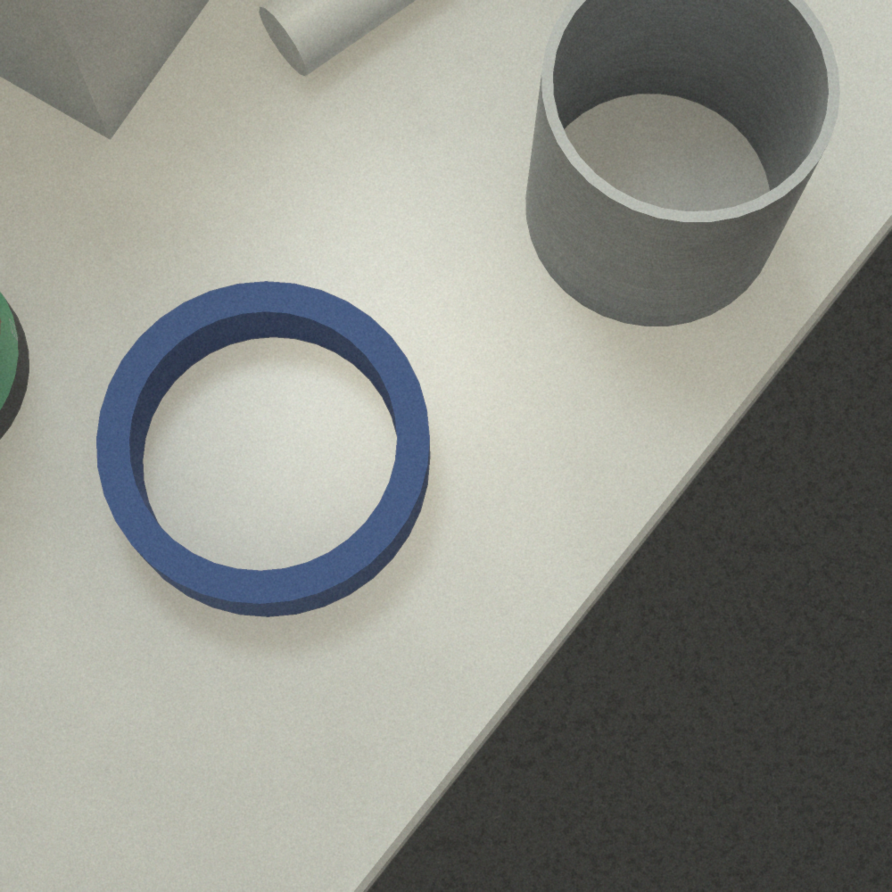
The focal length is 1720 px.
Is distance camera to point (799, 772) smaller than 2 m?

Yes.

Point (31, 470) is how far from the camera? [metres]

0.511 m.

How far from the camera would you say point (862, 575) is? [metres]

1.206 m.

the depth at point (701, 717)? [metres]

1.180 m.

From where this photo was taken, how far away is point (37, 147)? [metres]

0.537 m.

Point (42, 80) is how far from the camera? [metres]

0.522 m.

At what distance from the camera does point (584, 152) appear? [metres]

0.534 m.

